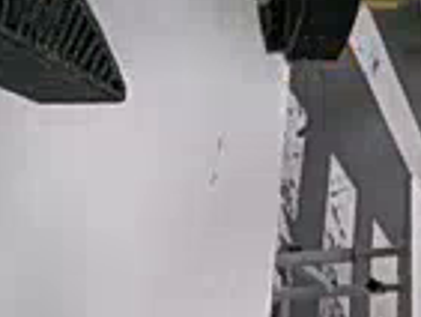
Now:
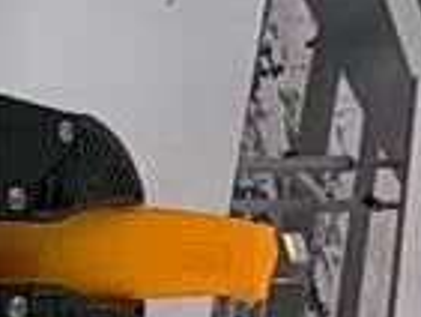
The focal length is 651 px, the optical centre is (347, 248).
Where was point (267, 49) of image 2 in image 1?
hidden
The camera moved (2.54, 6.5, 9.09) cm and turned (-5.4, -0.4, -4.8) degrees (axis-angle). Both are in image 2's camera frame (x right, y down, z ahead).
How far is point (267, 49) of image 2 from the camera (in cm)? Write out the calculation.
Match in image 1: hidden, so can't triangulate
Depth ≈ 240.0 cm
